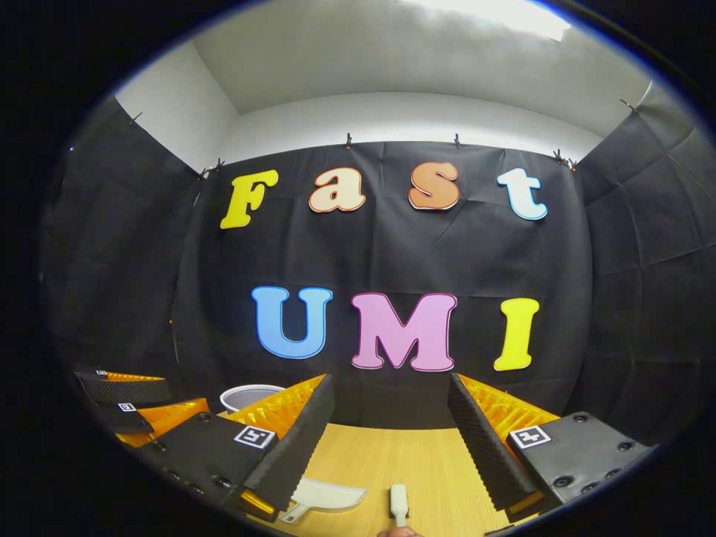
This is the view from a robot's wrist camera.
Of the two, pixel (334,118) and pixel (401,226), which one is farther back?
=> Pixel (334,118)
How far away does pixel (425,154) sit from the point where this was shot?
=> 0.556 m
From pixel (416,396), how far is pixel (401,226)?
=> 0.464 m
Estimate the depth separation of pixel (218,186) relative to pixel (585,255).
=> 0.233 m
Need the farther of pixel (304,150) and pixel (416,396) from the camera.
=> Pixel (304,150)
what is distance between pixel (218,186) and pixel (304,150)
=> 0.326 m
Please estimate how far pixel (334,118) lies from pixel (425,154).
=> 0.356 m
